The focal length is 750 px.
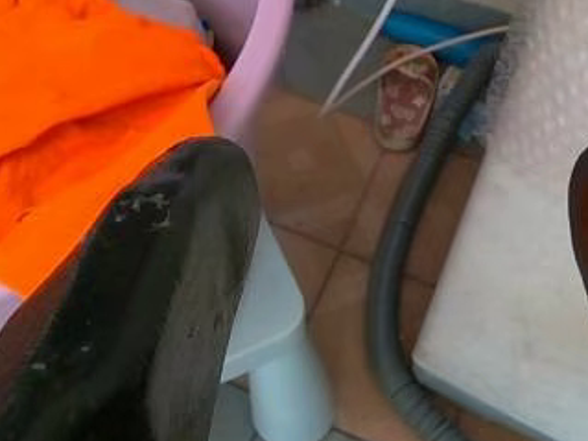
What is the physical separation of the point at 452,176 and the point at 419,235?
95 mm

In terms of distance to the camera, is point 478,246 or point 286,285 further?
point 286,285

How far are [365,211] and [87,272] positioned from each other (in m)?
0.880

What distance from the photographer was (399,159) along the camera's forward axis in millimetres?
972

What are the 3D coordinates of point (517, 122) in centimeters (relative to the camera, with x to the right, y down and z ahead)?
(11.1, -4.8, 35.9)

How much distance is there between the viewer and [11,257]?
0.784ft

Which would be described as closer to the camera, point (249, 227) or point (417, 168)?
point (249, 227)

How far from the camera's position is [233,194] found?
9.4 cm

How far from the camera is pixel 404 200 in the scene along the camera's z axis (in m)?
0.924

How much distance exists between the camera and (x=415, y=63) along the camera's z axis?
39.11 inches

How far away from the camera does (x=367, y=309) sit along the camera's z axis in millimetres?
875

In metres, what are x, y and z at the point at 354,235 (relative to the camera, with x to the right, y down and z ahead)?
(0.076, 0.016, 0.927)

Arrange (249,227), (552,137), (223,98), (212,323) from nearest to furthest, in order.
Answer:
(212,323) → (249,227) → (223,98) → (552,137)

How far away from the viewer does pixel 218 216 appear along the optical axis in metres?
0.086

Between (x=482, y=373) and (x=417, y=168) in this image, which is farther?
(x=417, y=168)

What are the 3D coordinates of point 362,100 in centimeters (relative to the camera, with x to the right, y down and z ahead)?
(9.4, -16.5, 101.2)

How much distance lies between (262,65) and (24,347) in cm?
24.1

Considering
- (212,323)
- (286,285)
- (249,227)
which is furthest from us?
(286,285)

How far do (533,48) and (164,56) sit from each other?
0.175 metres

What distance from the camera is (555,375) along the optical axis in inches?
24.42

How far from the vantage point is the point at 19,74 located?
0.350m

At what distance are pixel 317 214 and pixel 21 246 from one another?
2.328ft
